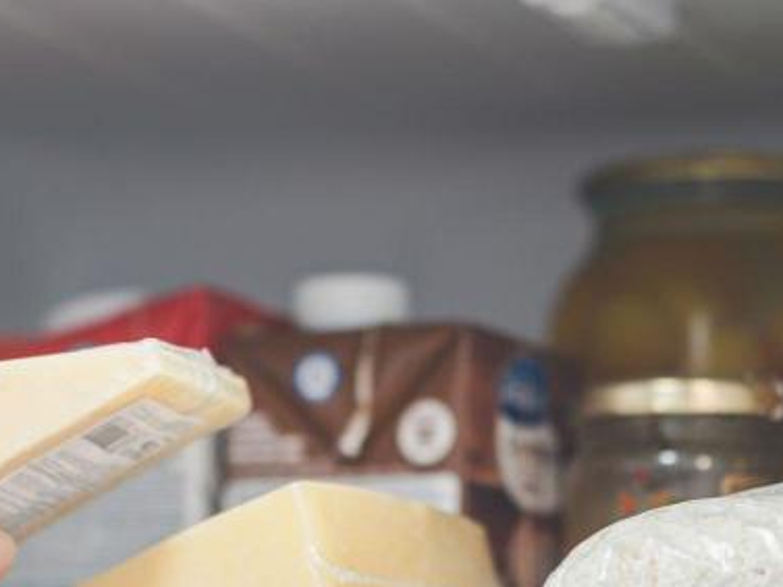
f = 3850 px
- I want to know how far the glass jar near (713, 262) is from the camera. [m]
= 1.24
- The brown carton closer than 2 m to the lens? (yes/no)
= yes
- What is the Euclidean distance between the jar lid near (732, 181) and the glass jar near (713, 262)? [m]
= 0.03
